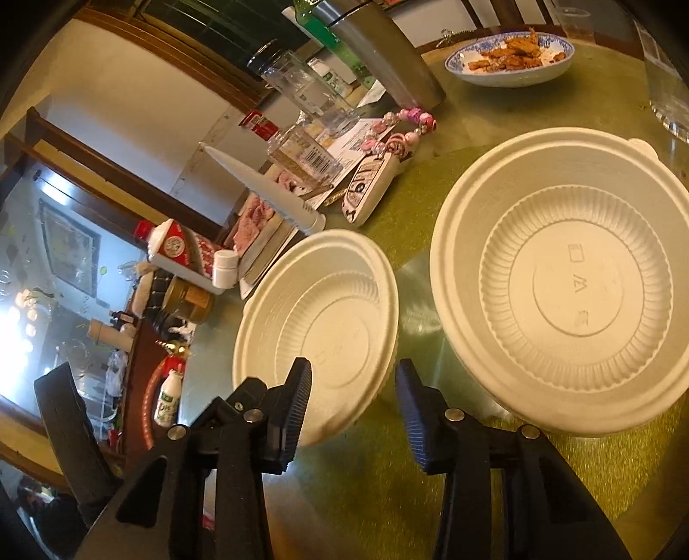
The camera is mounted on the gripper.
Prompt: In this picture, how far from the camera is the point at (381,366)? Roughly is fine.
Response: The range from the camera to the point at (381,366) is 5 in.

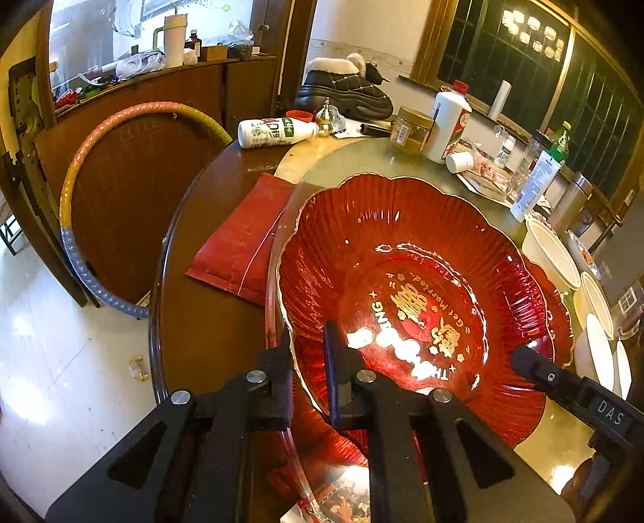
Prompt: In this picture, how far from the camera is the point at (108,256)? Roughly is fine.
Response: The range from the camera to the point at (108,256) is 29 in.

